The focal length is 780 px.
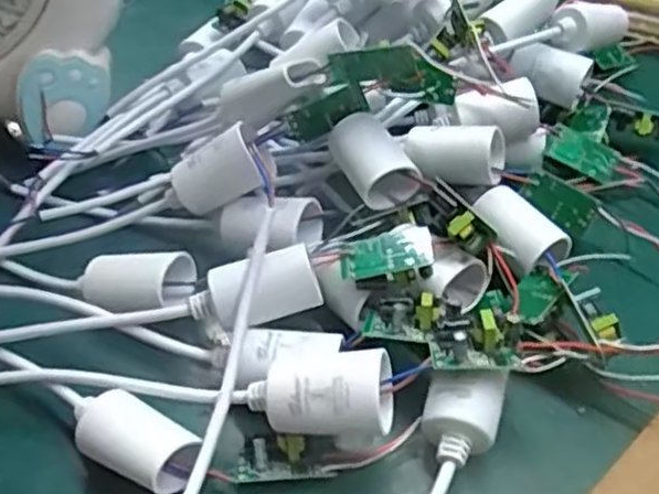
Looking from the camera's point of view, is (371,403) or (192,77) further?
(192,77)

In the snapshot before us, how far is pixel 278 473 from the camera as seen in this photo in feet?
0.962

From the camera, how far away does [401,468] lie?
30.6 centimetres

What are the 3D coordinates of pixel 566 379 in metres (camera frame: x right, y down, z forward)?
(0.098, 0.055, 0.318)

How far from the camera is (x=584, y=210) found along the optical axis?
370 millimetres

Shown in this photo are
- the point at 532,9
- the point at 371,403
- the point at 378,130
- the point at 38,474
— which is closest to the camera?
the point at 371,403

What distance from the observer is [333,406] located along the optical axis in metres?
0.277

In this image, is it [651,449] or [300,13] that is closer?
[651,449]

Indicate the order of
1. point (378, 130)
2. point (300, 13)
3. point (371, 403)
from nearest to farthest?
point (371, 403) → point (378, 130) → point (300, 13)

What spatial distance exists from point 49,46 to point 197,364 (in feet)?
0.692

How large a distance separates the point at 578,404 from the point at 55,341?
0.717 ft

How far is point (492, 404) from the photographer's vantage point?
0.956ft

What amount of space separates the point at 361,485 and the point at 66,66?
0.272 meters

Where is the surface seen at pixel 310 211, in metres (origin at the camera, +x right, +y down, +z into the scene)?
(-0.009, -0.017, 0.364)

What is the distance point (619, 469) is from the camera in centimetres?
28.9

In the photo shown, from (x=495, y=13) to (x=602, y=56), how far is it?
9.8cm

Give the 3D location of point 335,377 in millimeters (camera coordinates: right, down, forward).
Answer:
(2, 47, 279)

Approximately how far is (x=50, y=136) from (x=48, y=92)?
0.027m

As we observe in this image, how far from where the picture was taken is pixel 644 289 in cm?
35.9

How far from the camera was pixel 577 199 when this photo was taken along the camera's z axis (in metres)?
0.370

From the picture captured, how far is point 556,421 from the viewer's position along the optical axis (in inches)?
12.22

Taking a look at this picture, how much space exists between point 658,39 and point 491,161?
0.218 metres

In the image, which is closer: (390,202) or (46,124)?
(390,202)
